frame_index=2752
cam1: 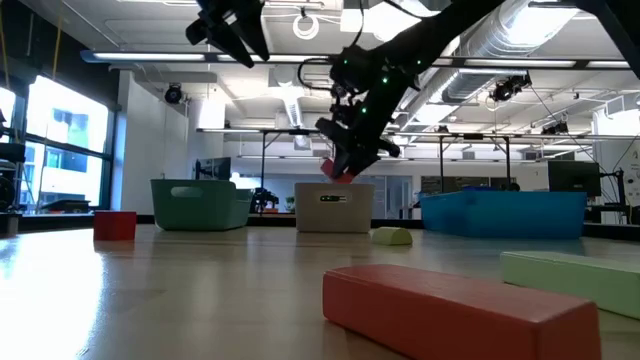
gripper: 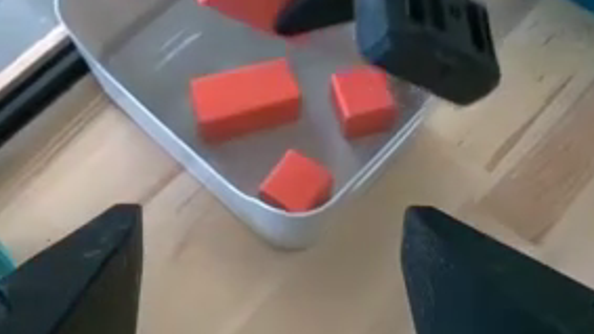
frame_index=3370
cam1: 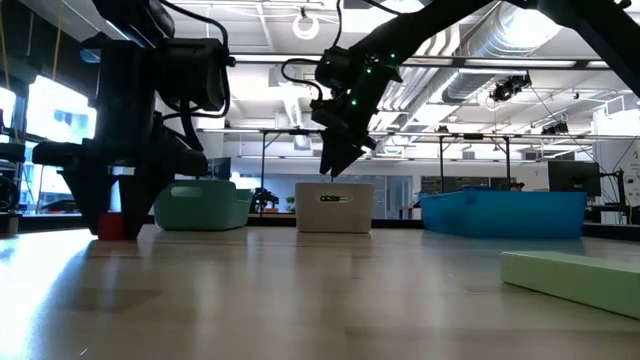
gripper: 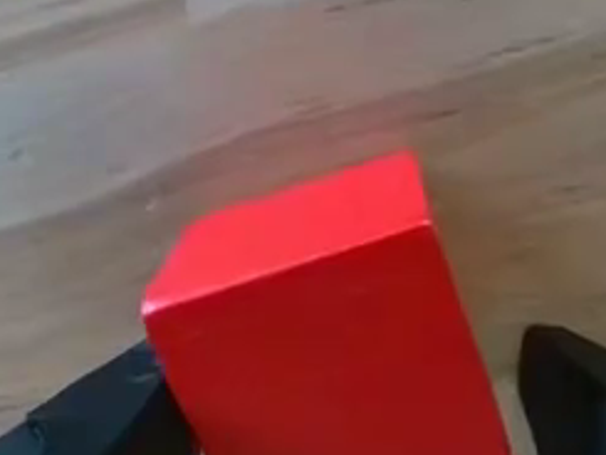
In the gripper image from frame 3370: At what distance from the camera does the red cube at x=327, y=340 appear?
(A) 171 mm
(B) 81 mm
B
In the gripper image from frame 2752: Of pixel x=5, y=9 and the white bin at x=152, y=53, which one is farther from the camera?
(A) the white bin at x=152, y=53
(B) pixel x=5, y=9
B
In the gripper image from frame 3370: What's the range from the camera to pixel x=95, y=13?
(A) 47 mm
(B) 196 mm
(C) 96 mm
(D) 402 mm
C
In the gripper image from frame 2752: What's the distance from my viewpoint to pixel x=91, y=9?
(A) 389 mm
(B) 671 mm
A
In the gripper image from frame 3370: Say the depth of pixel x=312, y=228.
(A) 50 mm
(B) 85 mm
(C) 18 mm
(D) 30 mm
B
